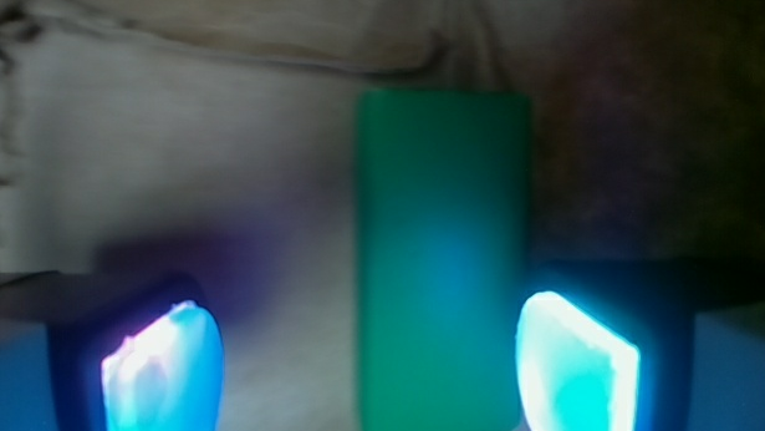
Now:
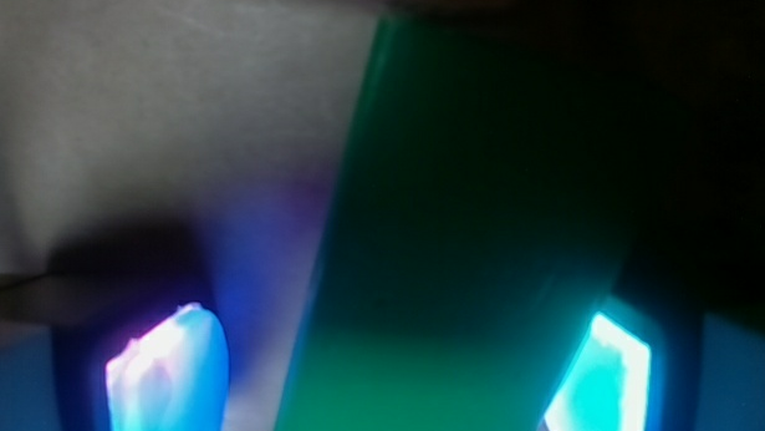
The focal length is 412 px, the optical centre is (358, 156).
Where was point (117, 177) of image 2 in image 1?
[149, 174]
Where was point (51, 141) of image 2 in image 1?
[106, 155]
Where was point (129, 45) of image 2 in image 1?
[160, 98]
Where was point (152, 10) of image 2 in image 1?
[174, 78]
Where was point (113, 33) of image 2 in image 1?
[150, 91]
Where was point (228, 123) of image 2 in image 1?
[218, 140]
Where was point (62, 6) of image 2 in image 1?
[117, 76]
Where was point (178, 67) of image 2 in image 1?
[189, 109]
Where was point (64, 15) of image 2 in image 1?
[118, 81]
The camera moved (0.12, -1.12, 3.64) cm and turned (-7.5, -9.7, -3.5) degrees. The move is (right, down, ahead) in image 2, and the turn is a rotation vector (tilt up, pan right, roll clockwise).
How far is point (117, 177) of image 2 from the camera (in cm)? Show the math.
Same point in image 1: (149, 174)
Lens distortion: small
Corrected for the turn = (149, 174) rotated by (7.5, 9.7, 3.5) degrees = (231, 110)
Disparity in x = 231 - 117 = 114 px
Pixels from centre = 231 - 358 = -127 px
Depth = (focal length × move right - pixels from centre × move ahead) / disparity = (412 × 0.12 - (-127) × 3.64) / 114 = (49.44 - (-462.28)) / 114 = 511.72 / 114 = 4.5 cm
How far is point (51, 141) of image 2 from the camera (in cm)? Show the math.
Same point in image 1: (106, 155)
Lens distortion: too large to triangulate
Depth by eye ≈ 4.4 cm
